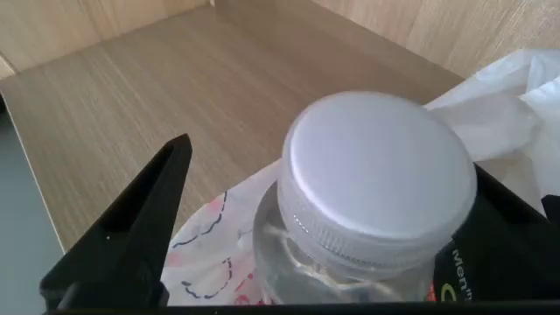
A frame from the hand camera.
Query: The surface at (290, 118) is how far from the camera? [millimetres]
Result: About 289 mm.
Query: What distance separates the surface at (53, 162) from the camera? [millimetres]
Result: About 262 mm.
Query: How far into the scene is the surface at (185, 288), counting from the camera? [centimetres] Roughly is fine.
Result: About 18 cm.
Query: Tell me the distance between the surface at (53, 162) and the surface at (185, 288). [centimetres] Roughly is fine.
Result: About 19 cm.
